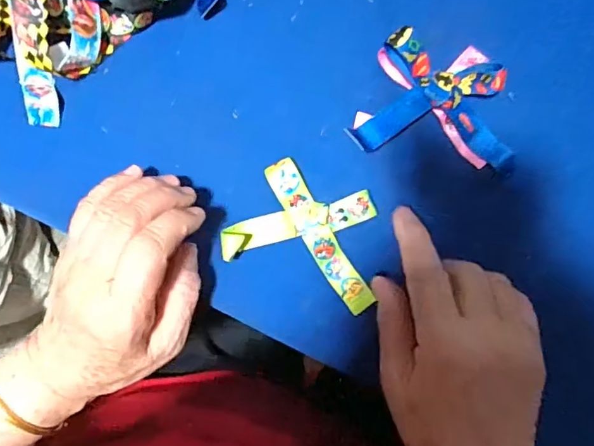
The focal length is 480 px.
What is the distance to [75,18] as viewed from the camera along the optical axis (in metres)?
0.328

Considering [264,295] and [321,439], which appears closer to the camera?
[264,295]

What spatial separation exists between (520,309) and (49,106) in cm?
34.1

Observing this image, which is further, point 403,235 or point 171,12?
point 171,12

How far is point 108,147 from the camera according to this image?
1.131ft

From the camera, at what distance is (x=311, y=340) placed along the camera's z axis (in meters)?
0.349

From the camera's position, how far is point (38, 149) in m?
0.341

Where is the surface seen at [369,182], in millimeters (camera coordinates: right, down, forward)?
(54, -30, 352)

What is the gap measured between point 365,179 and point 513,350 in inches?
5.82

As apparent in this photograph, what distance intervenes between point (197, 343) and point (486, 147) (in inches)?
11.97

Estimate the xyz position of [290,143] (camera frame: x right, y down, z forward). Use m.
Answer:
(-0.004, -0.059, 0.352)

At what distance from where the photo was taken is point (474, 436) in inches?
10.18

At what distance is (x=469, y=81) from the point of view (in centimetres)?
34.4

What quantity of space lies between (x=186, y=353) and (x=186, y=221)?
0.205 meters

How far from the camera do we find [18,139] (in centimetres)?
34.2

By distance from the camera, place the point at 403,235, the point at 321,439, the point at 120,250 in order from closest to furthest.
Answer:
the point at 120,250 < the point at 403,235 < the point at 321,439

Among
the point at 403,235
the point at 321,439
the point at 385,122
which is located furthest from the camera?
the point at 321,439

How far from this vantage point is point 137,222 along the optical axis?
27.5cm

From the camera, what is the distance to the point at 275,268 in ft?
1.141

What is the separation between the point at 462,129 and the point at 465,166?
27 mm

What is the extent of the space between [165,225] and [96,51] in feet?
0.493

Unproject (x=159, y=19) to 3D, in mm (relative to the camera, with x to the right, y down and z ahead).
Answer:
(-101, -150, 349)

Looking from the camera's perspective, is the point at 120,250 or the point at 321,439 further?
the point at 321,439
